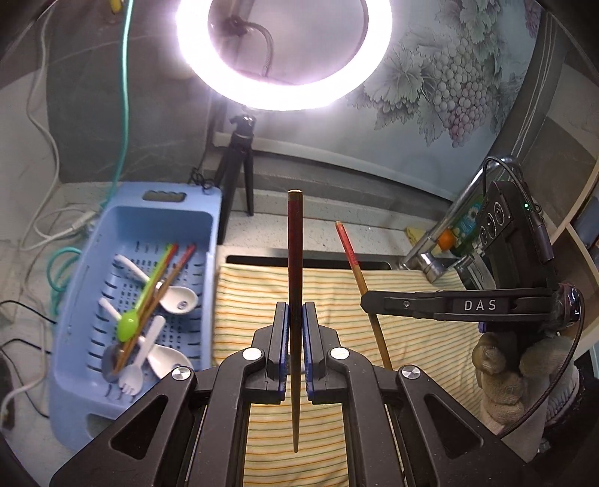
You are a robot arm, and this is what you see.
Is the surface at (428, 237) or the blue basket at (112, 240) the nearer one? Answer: blue basket at (112, 240)
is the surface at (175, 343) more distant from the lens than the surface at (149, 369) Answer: Yes
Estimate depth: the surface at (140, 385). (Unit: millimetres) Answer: 189
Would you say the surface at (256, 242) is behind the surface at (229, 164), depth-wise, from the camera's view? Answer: Yes
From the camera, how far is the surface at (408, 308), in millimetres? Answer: 148
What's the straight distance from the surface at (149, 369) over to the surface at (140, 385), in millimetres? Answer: 25
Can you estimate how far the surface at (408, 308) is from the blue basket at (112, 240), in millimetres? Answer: 383
